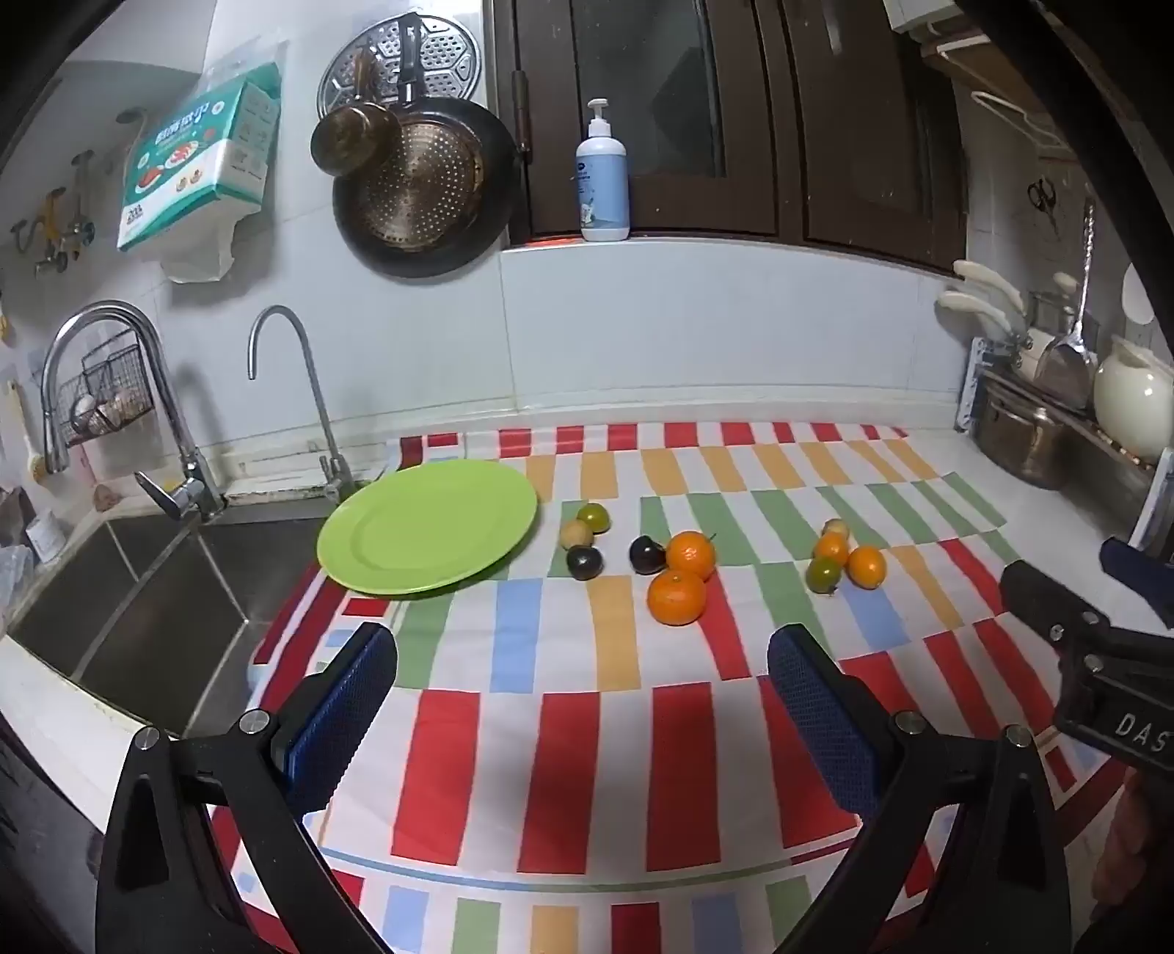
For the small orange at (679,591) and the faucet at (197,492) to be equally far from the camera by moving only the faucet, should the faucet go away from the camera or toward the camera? toward the camera
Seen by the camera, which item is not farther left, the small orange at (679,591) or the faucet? the small orange
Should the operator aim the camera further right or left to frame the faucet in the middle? left
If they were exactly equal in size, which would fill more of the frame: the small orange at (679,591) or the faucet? the small orange
